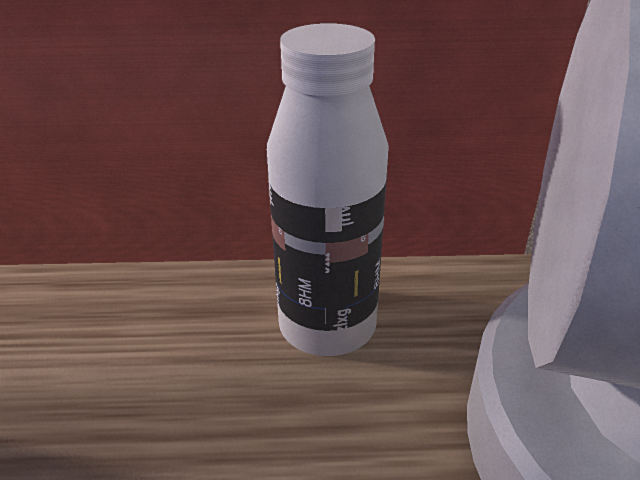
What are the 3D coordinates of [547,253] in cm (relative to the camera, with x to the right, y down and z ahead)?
(6.5, 0.4, 16.9)

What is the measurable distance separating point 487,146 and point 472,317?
0.388 meters

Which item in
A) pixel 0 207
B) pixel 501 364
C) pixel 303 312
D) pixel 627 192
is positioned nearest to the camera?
pixel 627 192

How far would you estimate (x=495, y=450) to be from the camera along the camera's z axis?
0.183m

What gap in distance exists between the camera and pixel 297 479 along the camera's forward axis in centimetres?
20.3

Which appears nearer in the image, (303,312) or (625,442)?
(625,442)

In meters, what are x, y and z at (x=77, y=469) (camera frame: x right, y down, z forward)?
(-0.084, 0.080, 0.207)

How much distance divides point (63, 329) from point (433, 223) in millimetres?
480

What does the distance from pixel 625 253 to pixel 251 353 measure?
0.168 meters

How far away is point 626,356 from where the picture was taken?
5.01 inches

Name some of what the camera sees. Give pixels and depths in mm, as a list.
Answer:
- bottle [327,189]: 198 mm

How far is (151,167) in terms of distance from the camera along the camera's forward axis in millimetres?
620

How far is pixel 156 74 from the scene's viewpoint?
1.838ft

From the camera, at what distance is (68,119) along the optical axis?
1.922ft

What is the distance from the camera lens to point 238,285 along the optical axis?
0.929 feet

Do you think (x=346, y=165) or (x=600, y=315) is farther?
(x=346, y=165)

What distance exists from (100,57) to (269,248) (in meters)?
0.268

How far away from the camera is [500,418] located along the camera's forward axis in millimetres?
183
